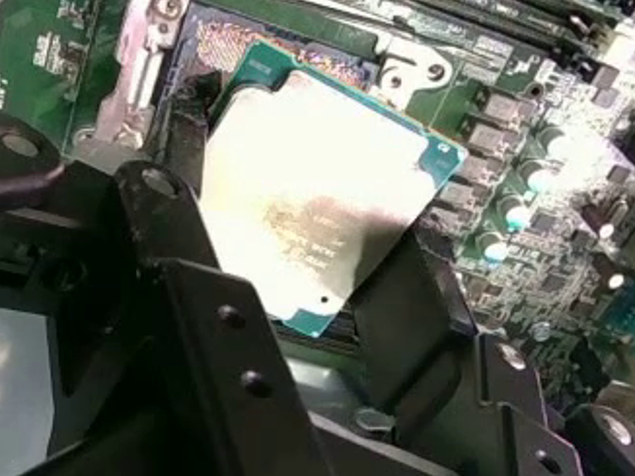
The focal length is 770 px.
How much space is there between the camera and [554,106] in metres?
0.247

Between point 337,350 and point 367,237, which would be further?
point 337,350

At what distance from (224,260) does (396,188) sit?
0.118 feet

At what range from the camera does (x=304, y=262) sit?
15.4cm

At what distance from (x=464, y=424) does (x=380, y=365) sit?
0.033 metres

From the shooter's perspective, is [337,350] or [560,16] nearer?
[560,16]

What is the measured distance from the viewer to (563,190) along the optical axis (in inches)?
10.39

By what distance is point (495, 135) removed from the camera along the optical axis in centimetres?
24.4

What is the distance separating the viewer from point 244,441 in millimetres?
72

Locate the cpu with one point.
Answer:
(314, 213)

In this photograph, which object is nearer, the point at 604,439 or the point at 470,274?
the point at 604,439

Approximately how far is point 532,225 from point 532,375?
0.501 ft

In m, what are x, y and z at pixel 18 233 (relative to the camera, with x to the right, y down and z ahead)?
(-0.040, -0.001, 0.101)

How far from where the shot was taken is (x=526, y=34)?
23.1cm

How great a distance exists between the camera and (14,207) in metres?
0.098

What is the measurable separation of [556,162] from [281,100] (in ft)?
0.478

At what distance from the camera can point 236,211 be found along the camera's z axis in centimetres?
14.8

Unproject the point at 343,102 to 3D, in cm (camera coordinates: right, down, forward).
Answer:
(0.5, -2.5, 14.1)
